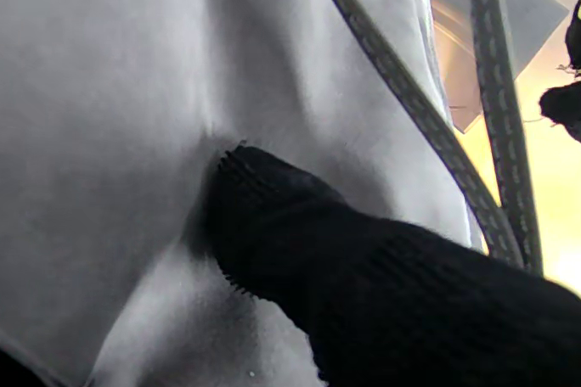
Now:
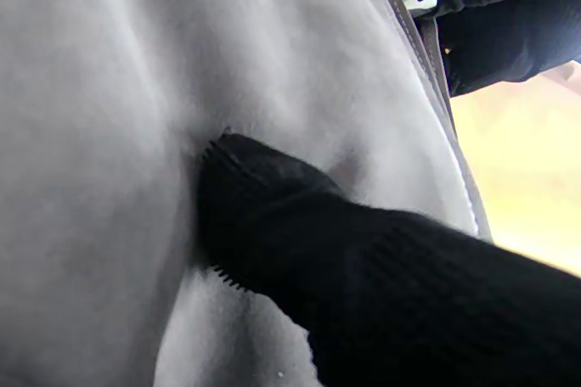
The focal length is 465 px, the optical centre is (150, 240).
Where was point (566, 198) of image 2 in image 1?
out of view
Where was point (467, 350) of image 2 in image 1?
on the gripper
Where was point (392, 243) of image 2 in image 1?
on the gripper
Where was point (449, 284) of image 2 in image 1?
on the gripper
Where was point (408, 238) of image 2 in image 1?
on the gripper
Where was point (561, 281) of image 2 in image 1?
on the gripper
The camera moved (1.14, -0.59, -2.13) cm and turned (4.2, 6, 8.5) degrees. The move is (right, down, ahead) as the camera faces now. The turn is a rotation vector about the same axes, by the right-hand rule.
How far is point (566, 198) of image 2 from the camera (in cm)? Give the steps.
Match in image 1: out of view, so can't triangulate
Depth ≈ 79.9 cm
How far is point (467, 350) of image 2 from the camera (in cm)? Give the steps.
Match in image 1: it moves with the camera, so can't triangulate
Depth ≈ 5.3 cm
